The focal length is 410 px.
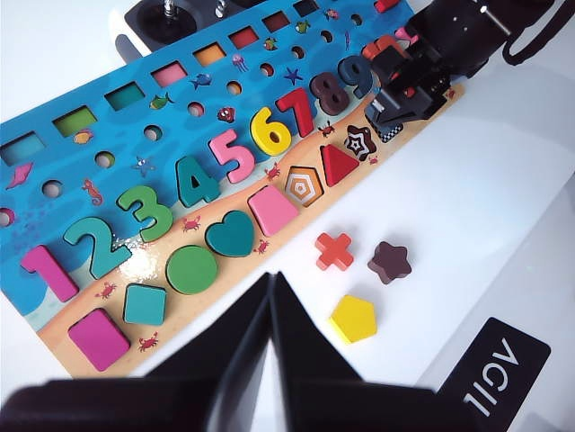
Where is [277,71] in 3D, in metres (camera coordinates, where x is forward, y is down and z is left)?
(0.351, -0.125, 0.015)

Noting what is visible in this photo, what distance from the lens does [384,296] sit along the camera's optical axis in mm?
325

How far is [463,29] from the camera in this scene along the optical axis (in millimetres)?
265

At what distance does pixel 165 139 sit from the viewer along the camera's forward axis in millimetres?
302

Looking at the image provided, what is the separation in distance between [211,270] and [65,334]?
9.8cm

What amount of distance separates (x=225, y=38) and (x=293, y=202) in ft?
0.48

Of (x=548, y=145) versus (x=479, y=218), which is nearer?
(x=479, y=218)

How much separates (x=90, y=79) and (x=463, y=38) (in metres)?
0.29

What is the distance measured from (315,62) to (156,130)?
157 millimetres

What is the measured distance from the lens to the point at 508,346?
0.36 meters

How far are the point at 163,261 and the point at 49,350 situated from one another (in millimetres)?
85

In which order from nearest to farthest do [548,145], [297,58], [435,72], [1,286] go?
[1,286], [435,72], [297,58], [548,145]

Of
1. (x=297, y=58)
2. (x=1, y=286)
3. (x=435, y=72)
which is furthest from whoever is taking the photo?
(x=297, y=58)

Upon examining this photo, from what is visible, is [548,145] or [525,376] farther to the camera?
[548,145]

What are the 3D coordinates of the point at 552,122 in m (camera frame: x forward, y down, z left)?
(0.457, -0.105, -0.286)

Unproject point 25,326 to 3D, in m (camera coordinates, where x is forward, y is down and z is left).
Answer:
(0.255, 0.068, 0.168)

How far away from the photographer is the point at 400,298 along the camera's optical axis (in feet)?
1.07

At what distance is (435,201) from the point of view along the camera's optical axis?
0.38 m

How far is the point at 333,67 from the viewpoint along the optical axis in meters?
0.38

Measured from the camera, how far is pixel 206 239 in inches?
11.64

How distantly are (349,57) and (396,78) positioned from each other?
0.385 feet

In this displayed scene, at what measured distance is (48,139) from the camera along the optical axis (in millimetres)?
274
